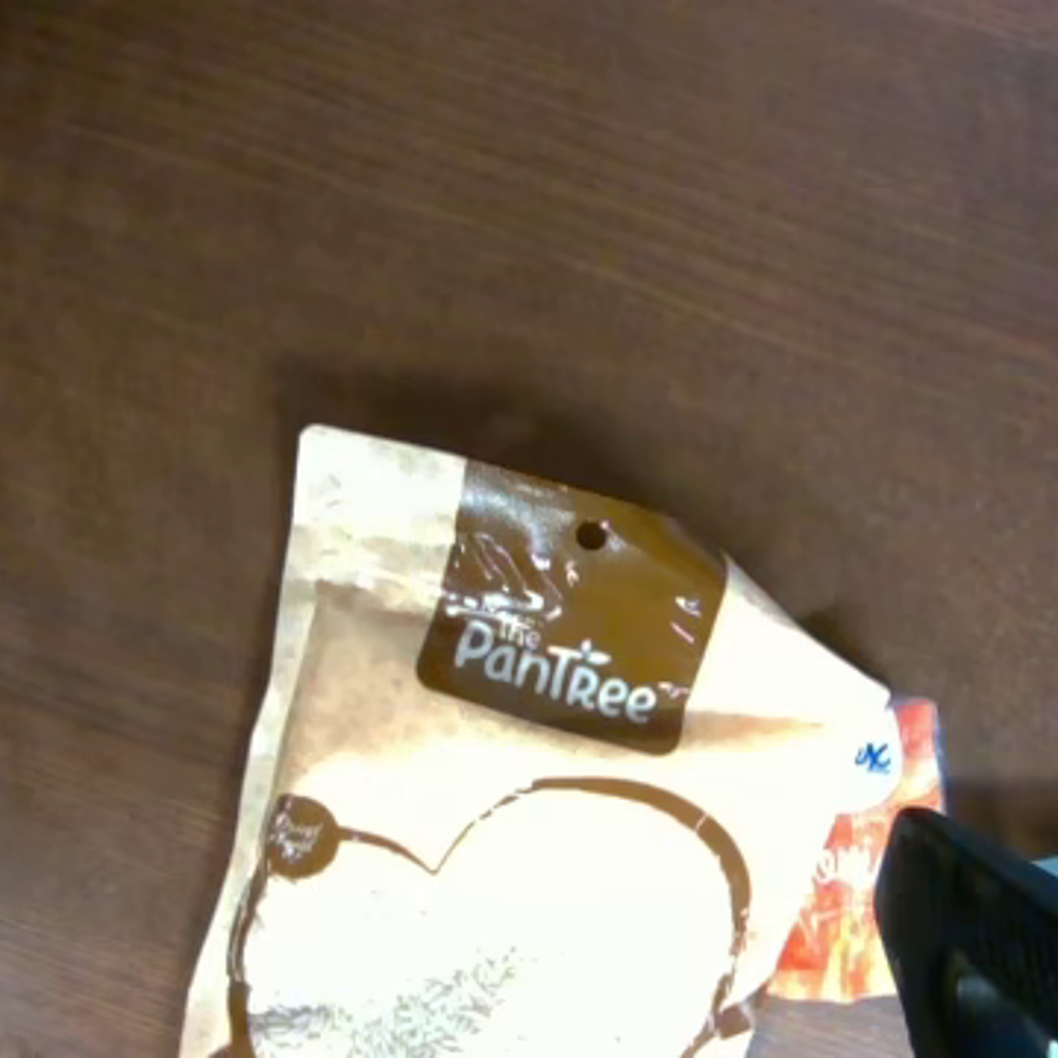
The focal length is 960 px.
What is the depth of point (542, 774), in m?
0.245
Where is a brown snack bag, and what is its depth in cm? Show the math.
Location: (551, 745)
Endpoints: (252, 741), (814, 854)
Size in the image = √((814 − 252)² + (854 − 741)²) = 573 px
Real size ≈ 15.1 cm
Distance from the camera = focal length × real size / size in the image = 960 × 15.1 / 573 = 25.3 cm
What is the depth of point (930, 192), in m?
0.272
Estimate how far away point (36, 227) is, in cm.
27.8
